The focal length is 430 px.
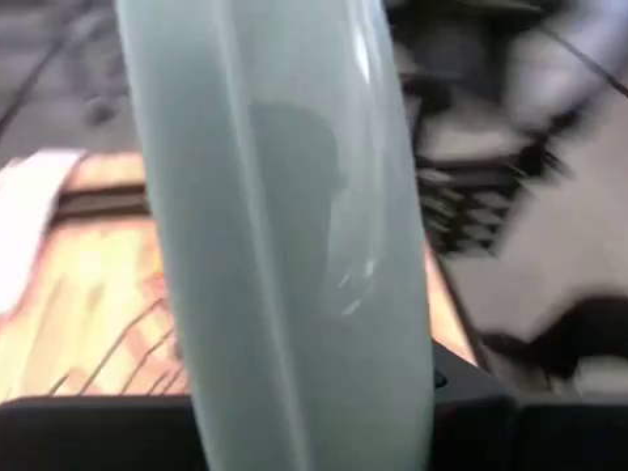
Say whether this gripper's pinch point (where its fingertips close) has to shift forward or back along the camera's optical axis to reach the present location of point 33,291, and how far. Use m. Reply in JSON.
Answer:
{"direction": "forward", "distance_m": 0.513}

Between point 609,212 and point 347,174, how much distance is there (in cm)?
231.3

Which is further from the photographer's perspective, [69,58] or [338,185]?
[69,58]

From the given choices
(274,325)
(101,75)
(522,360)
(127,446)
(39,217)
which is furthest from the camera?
(101,75)

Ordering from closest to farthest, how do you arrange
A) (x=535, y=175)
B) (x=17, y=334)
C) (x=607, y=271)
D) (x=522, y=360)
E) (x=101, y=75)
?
(x=17, y=334) → (x=535, y=175) → (x=522, y=360) → (x=607, y=271) → (x=101, y=75)

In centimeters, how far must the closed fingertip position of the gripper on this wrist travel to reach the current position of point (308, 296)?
5.3

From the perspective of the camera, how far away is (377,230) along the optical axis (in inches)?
2.46

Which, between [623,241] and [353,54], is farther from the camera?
[623,241]

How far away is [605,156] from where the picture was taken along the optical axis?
228.8cm

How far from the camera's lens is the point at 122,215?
0.736 m

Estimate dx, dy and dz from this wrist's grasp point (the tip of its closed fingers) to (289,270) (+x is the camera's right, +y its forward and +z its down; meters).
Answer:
(-0.008, -0.052, -0.016)

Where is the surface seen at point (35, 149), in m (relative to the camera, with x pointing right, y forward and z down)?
(-1.608, 2.358, -0.495)

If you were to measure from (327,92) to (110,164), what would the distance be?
2.927ft

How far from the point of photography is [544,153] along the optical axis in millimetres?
825

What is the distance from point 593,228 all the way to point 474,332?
1623 millimetres

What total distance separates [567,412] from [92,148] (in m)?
2.717

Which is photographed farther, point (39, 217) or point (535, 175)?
point (535, 175)

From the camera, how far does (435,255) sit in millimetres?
685

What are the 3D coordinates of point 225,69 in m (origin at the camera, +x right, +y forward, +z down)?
(-0.012, 0.057, -0.022)

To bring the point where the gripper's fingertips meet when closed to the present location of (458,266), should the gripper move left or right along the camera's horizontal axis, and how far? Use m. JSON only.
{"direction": "right", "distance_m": 0.548}

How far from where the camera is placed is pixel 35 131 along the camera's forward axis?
248.5cm

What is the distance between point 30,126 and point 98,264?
243.9 cm

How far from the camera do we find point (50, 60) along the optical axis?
10.278ft

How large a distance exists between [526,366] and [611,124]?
2.017m

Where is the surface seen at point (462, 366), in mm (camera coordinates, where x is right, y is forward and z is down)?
(23, 68, 21)

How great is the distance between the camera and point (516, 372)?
1.254m

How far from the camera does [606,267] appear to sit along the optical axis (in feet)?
5.604
